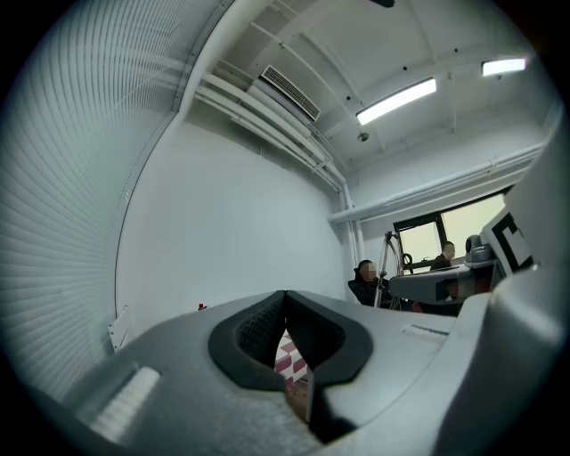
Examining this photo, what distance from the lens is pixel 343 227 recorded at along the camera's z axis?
2798 millimetres

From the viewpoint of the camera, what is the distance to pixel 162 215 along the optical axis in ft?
2.770

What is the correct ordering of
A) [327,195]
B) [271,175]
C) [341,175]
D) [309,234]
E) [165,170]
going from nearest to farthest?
[165,170] → [271,175] → [309,234] → [341,175] → [327,195]

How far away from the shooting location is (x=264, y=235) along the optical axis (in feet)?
4.855

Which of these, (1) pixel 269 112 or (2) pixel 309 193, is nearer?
(1) pixel 269 112

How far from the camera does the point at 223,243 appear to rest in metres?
1.156

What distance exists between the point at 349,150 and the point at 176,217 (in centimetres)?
300.6

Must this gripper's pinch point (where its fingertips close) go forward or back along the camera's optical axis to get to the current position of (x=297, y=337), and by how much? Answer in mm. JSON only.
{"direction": "back", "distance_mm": 28}

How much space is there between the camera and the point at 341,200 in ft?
8.594

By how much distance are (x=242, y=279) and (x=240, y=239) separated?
38.5 cm

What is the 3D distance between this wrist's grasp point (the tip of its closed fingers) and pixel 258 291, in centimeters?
132.6

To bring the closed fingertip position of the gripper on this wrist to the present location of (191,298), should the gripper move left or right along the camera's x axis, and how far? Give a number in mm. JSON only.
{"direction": "left", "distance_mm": 729}

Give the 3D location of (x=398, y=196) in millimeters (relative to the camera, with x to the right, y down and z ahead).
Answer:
(1775, -484, 1699)

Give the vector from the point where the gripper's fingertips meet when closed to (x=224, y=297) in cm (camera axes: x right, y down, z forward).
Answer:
(-52.2, 55.1, 92.8)

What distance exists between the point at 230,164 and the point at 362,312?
1.643m

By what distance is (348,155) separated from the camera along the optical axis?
2.465 metres

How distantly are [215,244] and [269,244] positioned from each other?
0.591m

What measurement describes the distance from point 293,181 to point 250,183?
0.819 m

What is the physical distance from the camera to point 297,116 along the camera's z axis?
1385 millimetres

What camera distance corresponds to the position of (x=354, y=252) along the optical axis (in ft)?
7.647

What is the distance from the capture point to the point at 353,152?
2.386m

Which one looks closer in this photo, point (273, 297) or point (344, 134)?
point (273, 297)

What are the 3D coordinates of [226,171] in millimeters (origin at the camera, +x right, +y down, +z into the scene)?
(-619, -603, 1323)

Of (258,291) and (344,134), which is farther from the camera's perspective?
(344,134)

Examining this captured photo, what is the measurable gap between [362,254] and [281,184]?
1851 mm

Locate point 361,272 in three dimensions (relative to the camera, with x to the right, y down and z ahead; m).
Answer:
(0.928, 0.551, 1.454)

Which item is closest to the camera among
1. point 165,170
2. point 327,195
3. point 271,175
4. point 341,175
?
point 165,170
